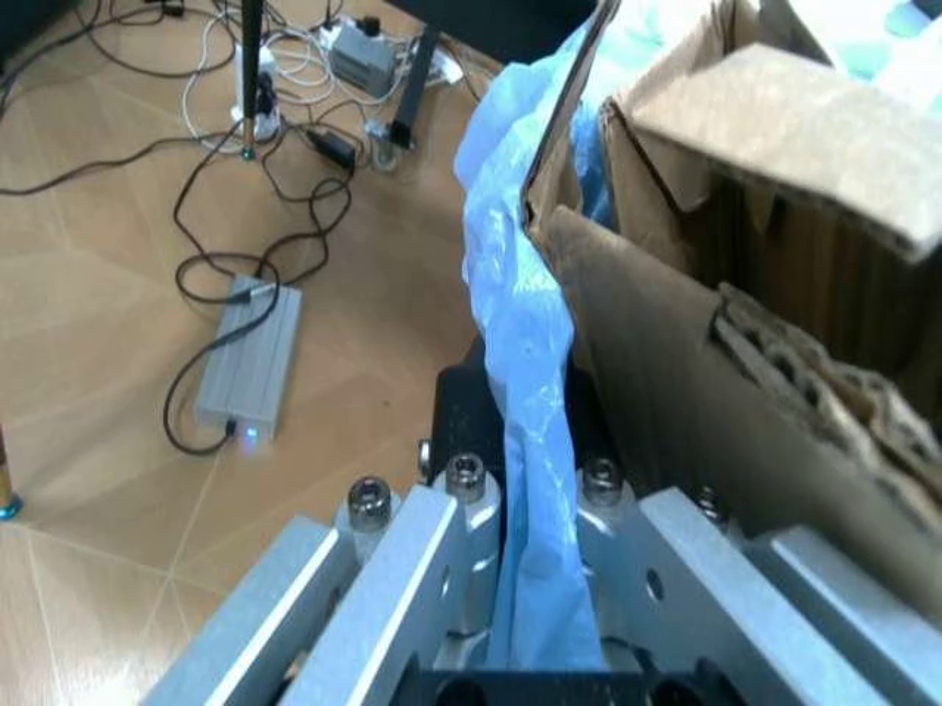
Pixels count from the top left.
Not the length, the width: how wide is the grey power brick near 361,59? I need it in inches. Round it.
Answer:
7 in
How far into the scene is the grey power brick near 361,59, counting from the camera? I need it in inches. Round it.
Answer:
56 in
